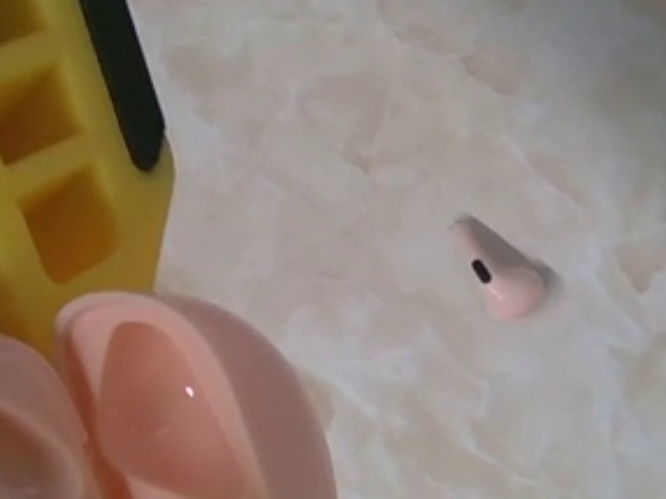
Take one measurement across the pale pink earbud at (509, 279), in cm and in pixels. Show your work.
Actual size ≈ 3.0 cm
Edge pixels: (484, 224), (526, 315)
Size in pixels = sqrt((526 - 484)^2 + (315 - 224)^2) = 100 px
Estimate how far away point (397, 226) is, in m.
0.273
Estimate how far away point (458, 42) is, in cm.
28.2
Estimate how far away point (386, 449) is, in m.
0.257
